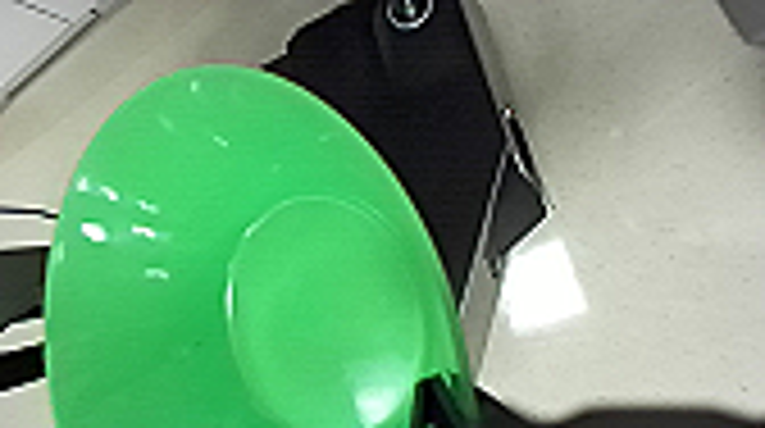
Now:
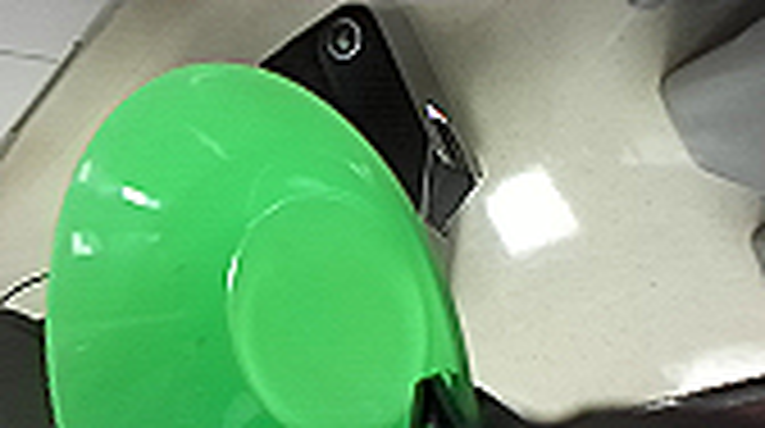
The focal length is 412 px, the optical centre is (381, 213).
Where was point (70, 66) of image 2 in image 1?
[87, 35]
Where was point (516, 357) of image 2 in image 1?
out of view
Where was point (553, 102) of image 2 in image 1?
[634, 142]
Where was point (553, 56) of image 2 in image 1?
[640, 89]
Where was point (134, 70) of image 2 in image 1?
[152, 47]
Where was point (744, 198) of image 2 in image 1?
out of view
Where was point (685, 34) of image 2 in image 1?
out of view
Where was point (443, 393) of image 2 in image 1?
on the gripper
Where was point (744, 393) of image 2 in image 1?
out of view
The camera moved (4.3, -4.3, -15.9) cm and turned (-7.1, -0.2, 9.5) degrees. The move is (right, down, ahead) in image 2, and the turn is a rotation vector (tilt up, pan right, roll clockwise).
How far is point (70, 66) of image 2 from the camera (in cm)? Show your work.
Same point in image 1: (87, 35)
Lens distortion: small
Without the rotation = (87, 35) rotated by (7.1, 0.2, -9.5) degrees = (42, 27)
Shift in y = 27 − 66 = -39 px
Pixels from centre = 27 − 213 = -186 px
Depth = (focal length × move down − pixels from centre × move ahead) ÷ shift = (412 × (-4.3) − (-186) × (-15.9)) ÷ (-39) = (-1771.6 − 2957.4) ÷ (-39) = -4729 ÷ (-39) = 121.3 cm
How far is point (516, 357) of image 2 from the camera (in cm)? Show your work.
Same point in image 1: out of view, so can't triangulate
Estimated depth ≈ 88.3 cm
